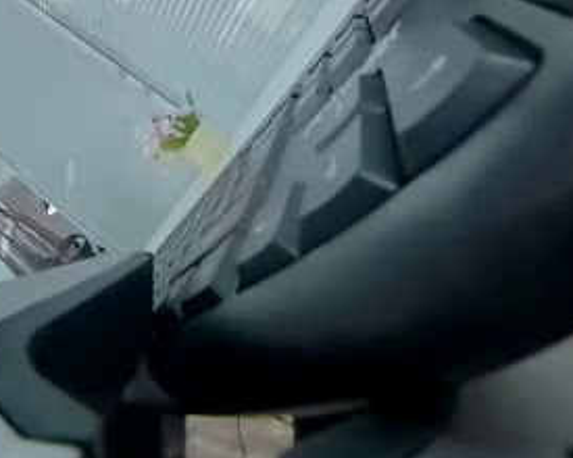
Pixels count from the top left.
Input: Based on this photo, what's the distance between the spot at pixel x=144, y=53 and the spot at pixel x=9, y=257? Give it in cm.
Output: Roughly 114.0 centimetres.
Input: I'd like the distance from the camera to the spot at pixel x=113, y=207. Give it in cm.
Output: Roughly 126.3 centimetres.
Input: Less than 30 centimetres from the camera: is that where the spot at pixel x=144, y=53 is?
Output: Nope.
